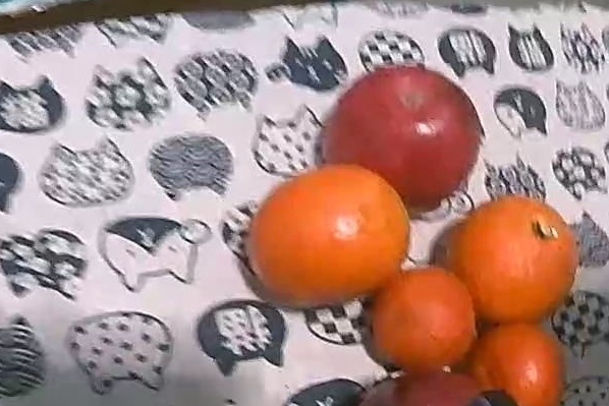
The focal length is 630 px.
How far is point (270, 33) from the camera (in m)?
0.33
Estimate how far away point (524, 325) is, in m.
0.24
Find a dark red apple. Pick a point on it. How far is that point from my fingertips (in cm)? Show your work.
Where the fingertips would meet: pixel (226, 383), depth ≈ 13.1 cm
Dark red apple: pixel (404, 124), depth ≈ 26.0 cm
Ahead = object depth - fingertip depth = 26.0 - 13.1 = 12.9 cm
Right of the fingertips ≈ 7.6 cm
Down from the fingertips ≈ -7.6 cm
Distance = √(ahead² + right² + down²) = √(12.9² + 7.6² + (-7.6)²) = 16.8 cm
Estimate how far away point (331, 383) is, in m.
0.26
